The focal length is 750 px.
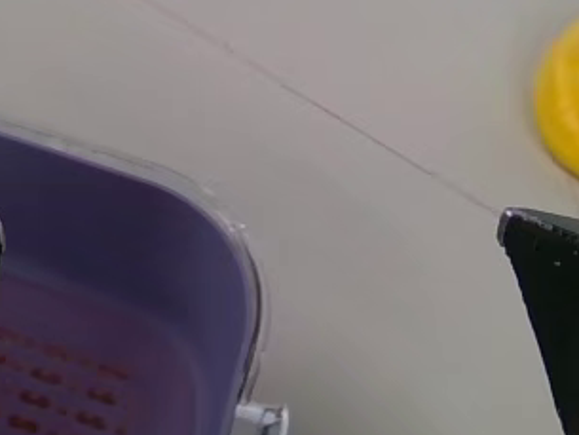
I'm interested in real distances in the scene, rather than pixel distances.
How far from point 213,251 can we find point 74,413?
0.228 ft

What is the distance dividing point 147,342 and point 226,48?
16.9 cm

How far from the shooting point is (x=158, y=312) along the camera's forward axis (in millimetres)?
212

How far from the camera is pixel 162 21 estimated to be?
0.342m

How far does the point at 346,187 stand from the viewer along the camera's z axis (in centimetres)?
29.6

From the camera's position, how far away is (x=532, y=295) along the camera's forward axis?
0.100m

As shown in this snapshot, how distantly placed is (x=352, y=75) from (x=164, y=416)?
0.623ft

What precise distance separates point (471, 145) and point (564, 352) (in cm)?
23.9

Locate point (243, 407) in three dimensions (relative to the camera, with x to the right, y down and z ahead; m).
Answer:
(-0.009, 0.038, 0.152)

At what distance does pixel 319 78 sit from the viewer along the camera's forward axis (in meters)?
0.335

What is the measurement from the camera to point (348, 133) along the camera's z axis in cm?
31.6

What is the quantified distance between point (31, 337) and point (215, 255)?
0.073m

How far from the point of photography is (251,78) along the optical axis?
327 millimetres

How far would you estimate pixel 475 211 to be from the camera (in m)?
0.299

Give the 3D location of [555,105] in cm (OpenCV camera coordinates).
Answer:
(10.8, -4.7, 32.0)

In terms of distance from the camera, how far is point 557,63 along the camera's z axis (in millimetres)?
334

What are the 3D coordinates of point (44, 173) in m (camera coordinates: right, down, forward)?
(-0.063, -0.011, 0.184)
